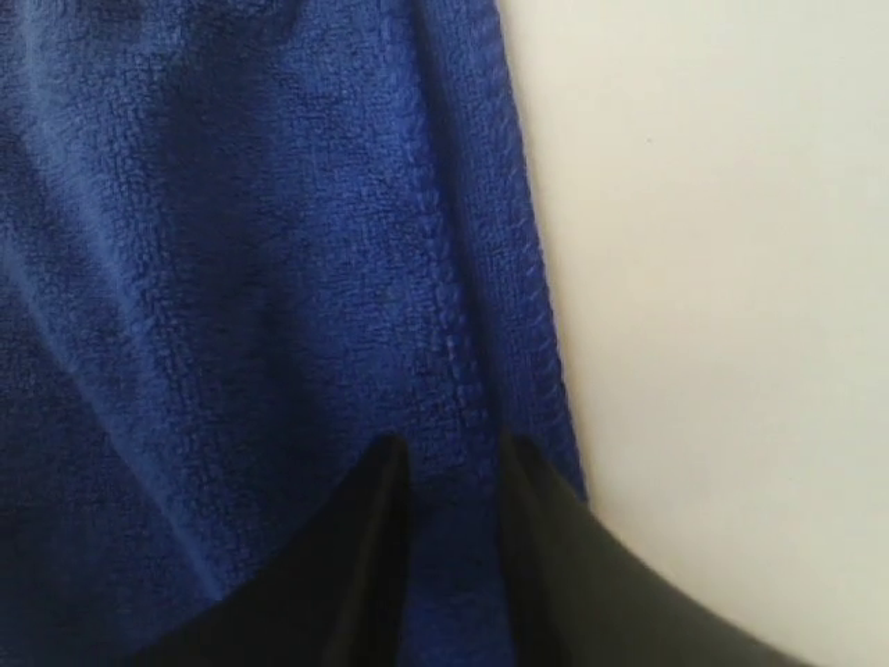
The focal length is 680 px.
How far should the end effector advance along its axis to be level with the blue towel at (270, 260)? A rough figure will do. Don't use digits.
Three centimetres.
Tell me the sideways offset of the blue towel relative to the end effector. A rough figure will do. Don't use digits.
Left four centimetres.
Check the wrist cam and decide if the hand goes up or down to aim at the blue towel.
Up.
